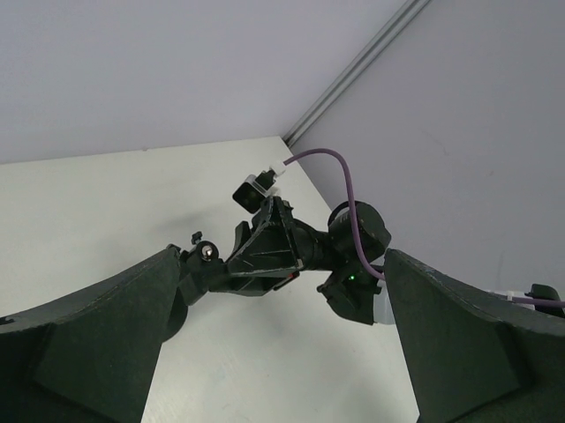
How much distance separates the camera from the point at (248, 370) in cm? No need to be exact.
The point at (248, 370) lies at roughly 52 cm from the camera.
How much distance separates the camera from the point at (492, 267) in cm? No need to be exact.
The point at (492, 267) lies at roughly 74 cm from the camera.
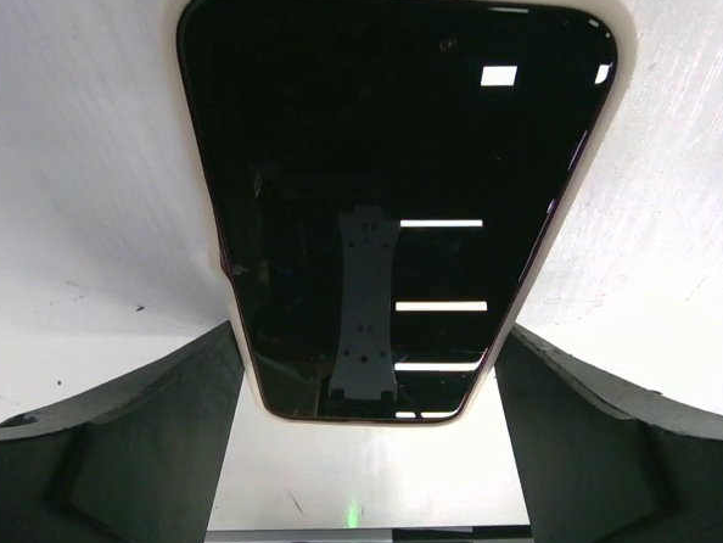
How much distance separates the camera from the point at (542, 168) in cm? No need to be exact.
The point at (542, 168) lies at roughly 9 cm from the camera.
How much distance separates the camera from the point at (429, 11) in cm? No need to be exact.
The point at (429, 11) lies at roughly 7 cm from the camera.
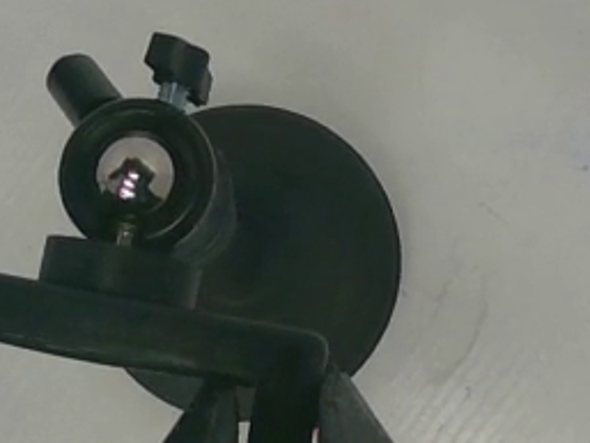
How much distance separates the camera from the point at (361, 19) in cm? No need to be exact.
The point at (361, 19) lies at roughly 34 cm from the camera.
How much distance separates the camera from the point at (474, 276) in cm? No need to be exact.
The point at (474, 276) lies at roughly 32 cm from the camera.
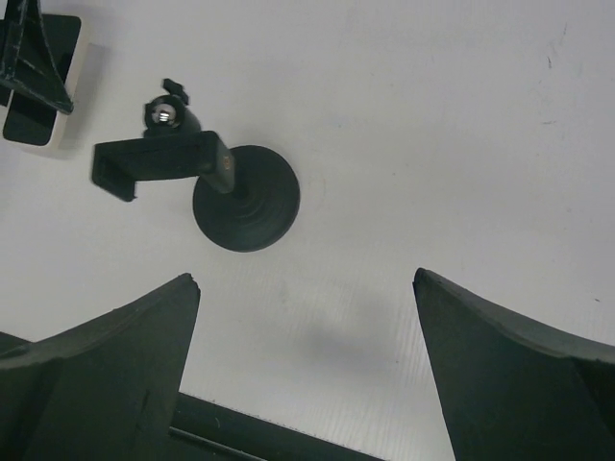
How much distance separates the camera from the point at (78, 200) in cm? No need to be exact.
The point at (78, 200) lies at roughly 42 cm from the camera.
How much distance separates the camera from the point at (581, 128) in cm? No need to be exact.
The point at (581, 128) lies at roughly 36 cm from the camera.
